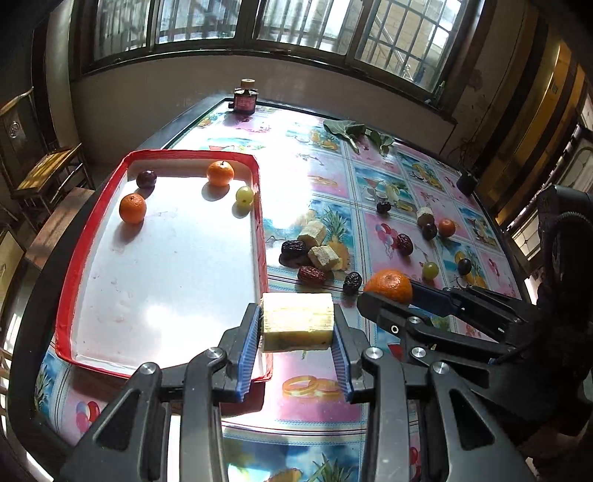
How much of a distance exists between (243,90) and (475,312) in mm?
624

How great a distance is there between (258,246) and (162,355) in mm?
146

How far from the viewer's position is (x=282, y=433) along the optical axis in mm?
142

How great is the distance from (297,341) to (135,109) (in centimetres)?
170.3

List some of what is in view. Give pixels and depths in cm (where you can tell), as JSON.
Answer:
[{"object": "green grape", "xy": [245, 195], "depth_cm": 27.5}, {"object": "dark plum", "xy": [145, 179], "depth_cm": 24.6}, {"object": "red-rimmed white tray", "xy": [78, 256]}]

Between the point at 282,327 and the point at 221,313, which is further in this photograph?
the point at 221,313

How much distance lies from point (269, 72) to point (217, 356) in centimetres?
133.6

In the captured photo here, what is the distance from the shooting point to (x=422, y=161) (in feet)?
1.797

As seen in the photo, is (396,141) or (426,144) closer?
(396,141)

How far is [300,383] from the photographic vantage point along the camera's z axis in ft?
0.577

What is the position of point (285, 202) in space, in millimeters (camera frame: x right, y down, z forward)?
(-12, -67, 311)

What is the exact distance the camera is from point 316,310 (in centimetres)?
10.6

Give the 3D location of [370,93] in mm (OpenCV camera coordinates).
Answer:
(430, -885, 1013)

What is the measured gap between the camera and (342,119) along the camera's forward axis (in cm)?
57.5

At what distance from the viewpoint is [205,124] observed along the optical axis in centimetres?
42.1

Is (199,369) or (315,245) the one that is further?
(315,245)

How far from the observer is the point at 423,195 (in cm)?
42.6

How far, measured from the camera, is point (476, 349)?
0.074 metres
